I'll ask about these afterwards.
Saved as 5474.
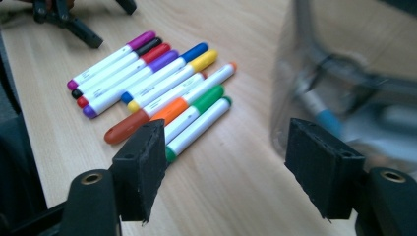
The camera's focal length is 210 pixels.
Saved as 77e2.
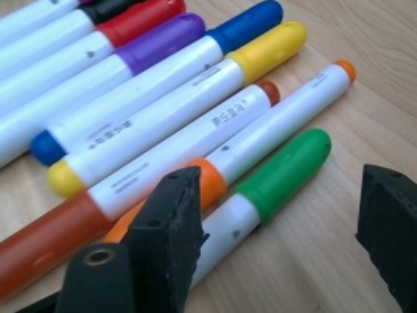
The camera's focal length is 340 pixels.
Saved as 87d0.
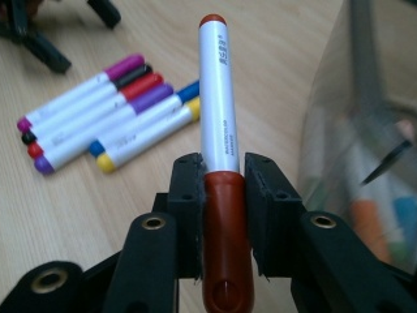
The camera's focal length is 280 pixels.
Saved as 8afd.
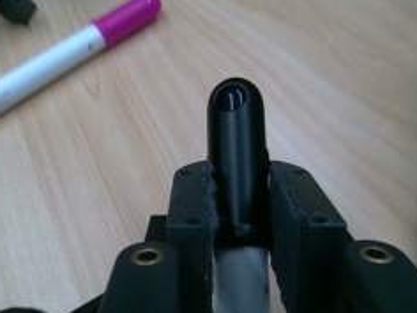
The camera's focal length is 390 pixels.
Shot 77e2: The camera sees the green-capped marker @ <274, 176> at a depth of 12.5 cm.
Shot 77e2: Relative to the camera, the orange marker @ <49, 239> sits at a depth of 11.5 cm.
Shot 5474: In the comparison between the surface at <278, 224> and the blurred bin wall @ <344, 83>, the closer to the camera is the blurred bin wall @ <344, 83>.
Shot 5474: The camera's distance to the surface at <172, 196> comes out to 18.9 cm.
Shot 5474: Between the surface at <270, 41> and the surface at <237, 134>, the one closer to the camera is the surface at <237, 134>.
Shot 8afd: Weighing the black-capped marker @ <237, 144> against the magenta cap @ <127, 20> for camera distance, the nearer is the black-capped marker.
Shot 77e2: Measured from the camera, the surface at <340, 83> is 15.1 cm away.
